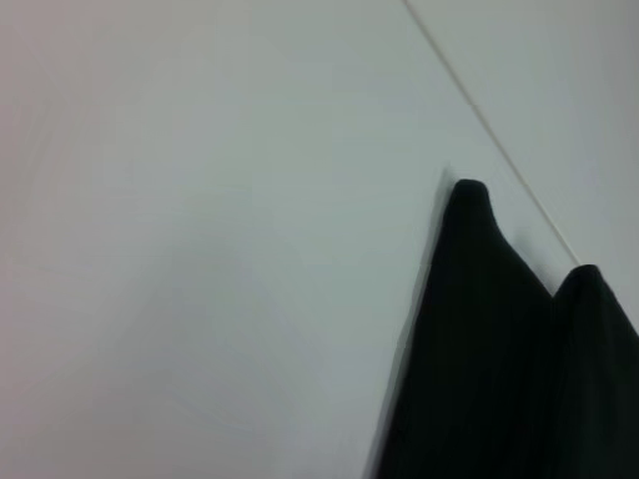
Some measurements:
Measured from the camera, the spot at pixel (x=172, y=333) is 16.9cm away.
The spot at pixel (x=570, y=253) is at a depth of 37.2cm.
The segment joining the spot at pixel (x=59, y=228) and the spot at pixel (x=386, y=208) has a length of 12.5cm.
